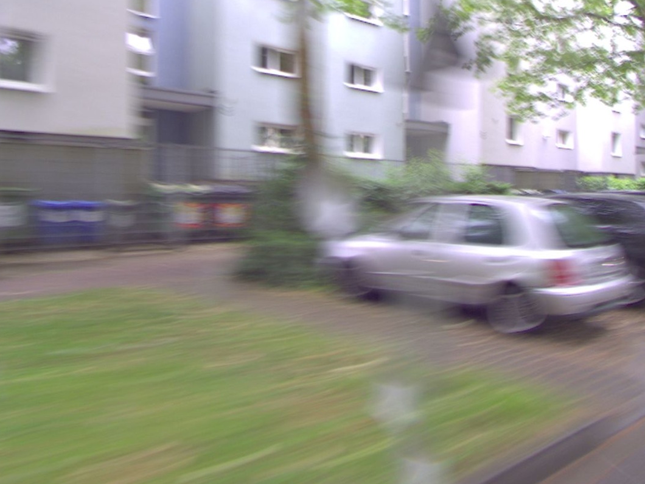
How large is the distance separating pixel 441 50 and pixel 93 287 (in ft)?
18.7

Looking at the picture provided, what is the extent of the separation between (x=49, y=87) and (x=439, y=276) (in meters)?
12.0

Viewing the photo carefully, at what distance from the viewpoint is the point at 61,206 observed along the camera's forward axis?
1296 centimetres

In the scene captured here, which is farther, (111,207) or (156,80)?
(156,80)

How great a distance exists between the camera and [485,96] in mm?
27830

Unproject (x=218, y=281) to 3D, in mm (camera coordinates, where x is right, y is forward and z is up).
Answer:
(-1490, 8710, -538)

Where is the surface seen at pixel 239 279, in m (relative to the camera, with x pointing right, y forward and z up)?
(-1.21, 8.83, -0.51)

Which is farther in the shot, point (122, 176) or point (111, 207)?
point (122, 176)

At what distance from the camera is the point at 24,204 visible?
12.3 metres

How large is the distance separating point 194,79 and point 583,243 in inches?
685

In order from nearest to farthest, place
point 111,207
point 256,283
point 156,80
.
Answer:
point 256,283 → point 111,207 → point 156,80

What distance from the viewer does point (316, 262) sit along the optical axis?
880 centimetres

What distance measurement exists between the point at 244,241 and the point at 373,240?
2701mm

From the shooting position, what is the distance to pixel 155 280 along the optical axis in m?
8.70

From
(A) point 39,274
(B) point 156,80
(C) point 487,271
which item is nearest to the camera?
(C) point 487,271

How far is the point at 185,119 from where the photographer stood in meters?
21.4

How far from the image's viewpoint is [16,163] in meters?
12.9

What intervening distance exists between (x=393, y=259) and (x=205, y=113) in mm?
14766

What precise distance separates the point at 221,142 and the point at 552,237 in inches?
602

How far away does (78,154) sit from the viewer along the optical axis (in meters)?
13.9

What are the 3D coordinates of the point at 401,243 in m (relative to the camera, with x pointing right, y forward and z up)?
(0.95, 7.33, -0.01)

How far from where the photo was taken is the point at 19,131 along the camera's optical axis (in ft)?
47.7

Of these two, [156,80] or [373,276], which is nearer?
[373,276]
